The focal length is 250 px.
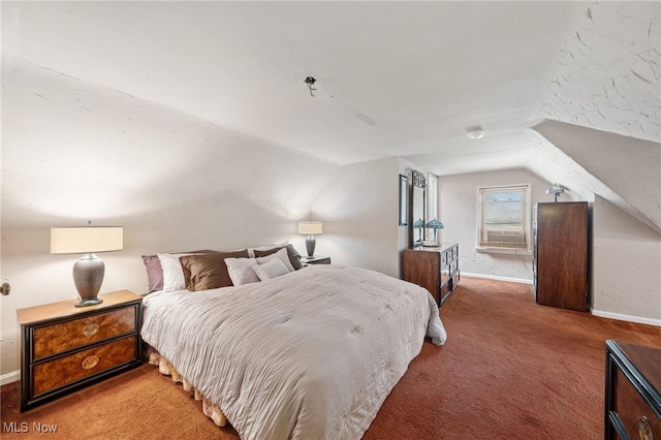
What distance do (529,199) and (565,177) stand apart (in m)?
1.30

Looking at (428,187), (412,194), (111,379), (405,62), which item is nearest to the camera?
(405,62)

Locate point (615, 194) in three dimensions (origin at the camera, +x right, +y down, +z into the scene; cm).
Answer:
(312, -28, 269)

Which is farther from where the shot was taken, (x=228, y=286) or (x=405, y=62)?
(x=228, y=286)

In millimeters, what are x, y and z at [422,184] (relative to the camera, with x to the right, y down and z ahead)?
(1833, -707, 4863)

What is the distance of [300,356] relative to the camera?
128 cm

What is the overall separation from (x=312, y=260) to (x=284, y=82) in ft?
9.37

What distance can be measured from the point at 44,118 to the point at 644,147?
4.94m

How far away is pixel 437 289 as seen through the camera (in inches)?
141

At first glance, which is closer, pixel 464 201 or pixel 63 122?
pixel 63 122

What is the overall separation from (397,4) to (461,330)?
3127mm

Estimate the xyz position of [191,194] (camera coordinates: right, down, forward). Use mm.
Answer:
(-1685, -307, 2975)

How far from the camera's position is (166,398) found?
1.80 meters

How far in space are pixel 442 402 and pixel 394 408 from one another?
1.20 ft

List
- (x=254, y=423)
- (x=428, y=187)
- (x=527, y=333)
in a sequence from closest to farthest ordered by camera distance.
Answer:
(x=254, y=423)
(x=527, y=333)
(x=428, y=187)

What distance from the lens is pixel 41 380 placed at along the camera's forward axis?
5.57 ft

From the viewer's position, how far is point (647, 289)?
305cm

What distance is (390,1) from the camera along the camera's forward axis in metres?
1.13

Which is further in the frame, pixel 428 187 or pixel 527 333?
pixel 428 187

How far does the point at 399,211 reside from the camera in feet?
12.9

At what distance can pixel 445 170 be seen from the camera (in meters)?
5.17

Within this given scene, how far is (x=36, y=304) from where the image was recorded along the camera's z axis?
6.65 feet

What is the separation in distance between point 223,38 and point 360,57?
80 centimetres
